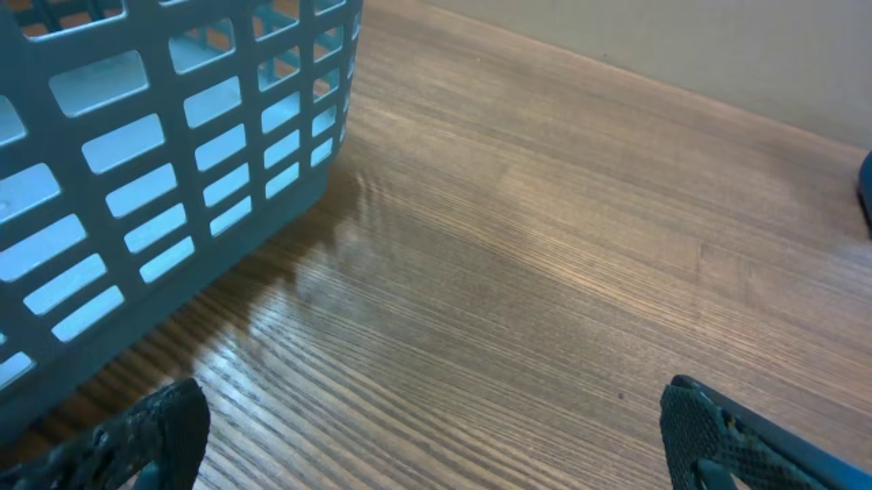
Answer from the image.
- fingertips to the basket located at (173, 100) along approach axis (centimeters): 8.8
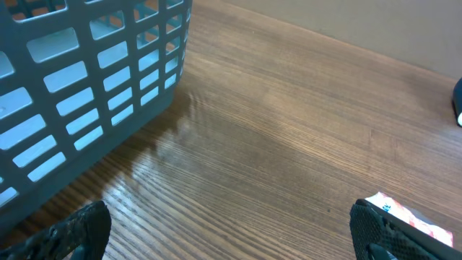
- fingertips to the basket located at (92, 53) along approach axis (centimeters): 8.8
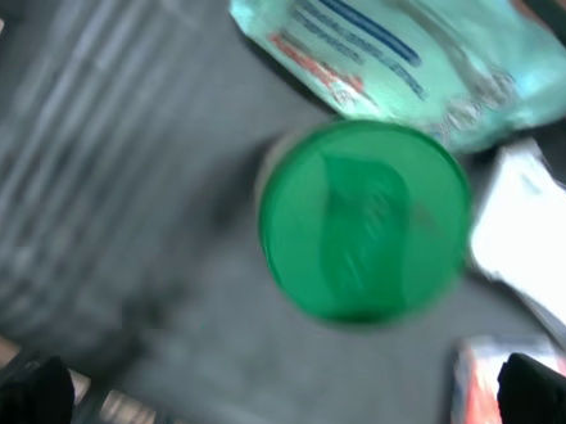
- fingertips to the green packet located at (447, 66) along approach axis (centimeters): 9.4
